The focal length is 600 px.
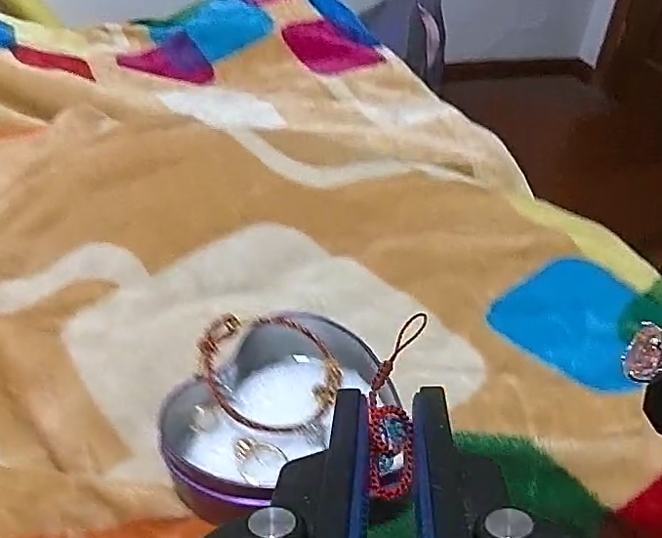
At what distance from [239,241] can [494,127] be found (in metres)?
1.57

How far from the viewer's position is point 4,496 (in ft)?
0.62

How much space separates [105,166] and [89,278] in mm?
82

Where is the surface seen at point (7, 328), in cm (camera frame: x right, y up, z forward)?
(-16.6, -3.1, 27.5)

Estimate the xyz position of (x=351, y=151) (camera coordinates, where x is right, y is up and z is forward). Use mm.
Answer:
(15, 87, 440)

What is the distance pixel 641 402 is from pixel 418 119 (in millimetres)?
465

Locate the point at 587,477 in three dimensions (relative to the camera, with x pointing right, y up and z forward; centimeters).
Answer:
(11.0, -9.3, 23.4)

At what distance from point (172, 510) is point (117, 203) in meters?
0.19

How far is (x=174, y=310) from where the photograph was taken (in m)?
0.31

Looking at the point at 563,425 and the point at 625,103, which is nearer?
the point at 563,425

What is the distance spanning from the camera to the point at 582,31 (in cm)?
203.7

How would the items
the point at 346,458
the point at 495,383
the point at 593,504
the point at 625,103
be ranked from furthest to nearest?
the point at 625,103
the point at 495,383
the point at 593,504
the point at 346,458

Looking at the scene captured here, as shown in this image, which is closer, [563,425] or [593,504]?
[593,504]

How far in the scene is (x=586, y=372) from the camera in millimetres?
287

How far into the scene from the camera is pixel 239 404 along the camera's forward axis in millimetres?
250

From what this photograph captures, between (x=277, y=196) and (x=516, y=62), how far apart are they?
1908 millimetres

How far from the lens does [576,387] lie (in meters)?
0.28

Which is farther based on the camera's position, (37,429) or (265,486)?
(37,429)

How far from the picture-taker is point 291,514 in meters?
0.09

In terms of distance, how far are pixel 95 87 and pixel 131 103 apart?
0.04 meters

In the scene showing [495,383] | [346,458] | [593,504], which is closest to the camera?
[346,458]

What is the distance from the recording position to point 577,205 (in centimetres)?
149.9

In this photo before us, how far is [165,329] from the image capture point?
30.1 cm
